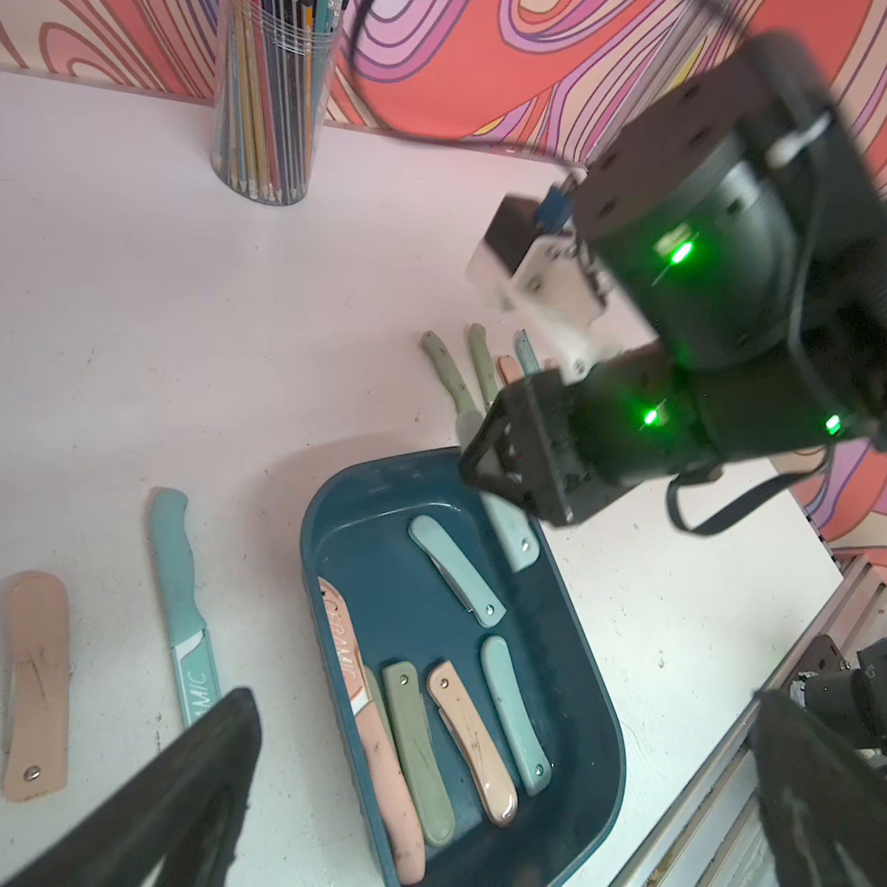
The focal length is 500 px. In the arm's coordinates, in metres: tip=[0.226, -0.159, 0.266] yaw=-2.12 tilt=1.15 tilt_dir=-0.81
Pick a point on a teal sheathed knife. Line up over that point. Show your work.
Teal sheathed knife: at (194, 663)
Spot straight below the gripper: (276, 774)
Error right in the image ≈ -0.055 m
Error up in the image ≈ 0.048 m
Image right, in the arm's axes = (cos(yaw), sin(yaw)) = (cos(-2.12), sin(-2.12)) = (-0.522, -0.853)
Image up, in the arm's axes = (-sin(yaw), cos(yaw)) = (0.853, -0.522)
Move = error right × image right + error up × image up = -0.055 × (-0.522, -0.853) + 0.048 × (0.853, -0.522) = (0.070, 0.022) m
Goal = tip + move = (0.226, -0.159) + (0.070, 0.022) = (0.296, -0.137) m
Distance to move = √(0.070² + 0.022²) = 0.073 m
Lined up before the move (within 0.02 m)? 0.073 ≥ 0.02, so no
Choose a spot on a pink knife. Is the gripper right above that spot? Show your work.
Pink knife: at (391, 789)
Spot straight below the gripper: (276, 774)
Error right in the image ≈ 0.058 m
Error up in the image ≈ -0.007 m
Image right, in the arm's axes = (cos(yaw), sin(yaw)) = (cos(-2.12), sin(-2.12)) = (-0.522, -0.853)
Image up, in the arm's axes = (-sin(yaw), cos(yaw)) = (0.853, -0.522)
Move = error right × image right + error up × image up = 0.058 × (-0.522, -0.853) + (-0.007) × (0.853, -0.522) = (-0.036, -0.046) m
Goal = tip + move = (0.226, -0.159) + (-0.036, -0.046) = (0.190, -0.205) m
Distance to move = √((-0.036)² + (-0.046)²) = 0.058 m
Lined up (within 0.02 m)? 0.058 ≥ 0.02, so no
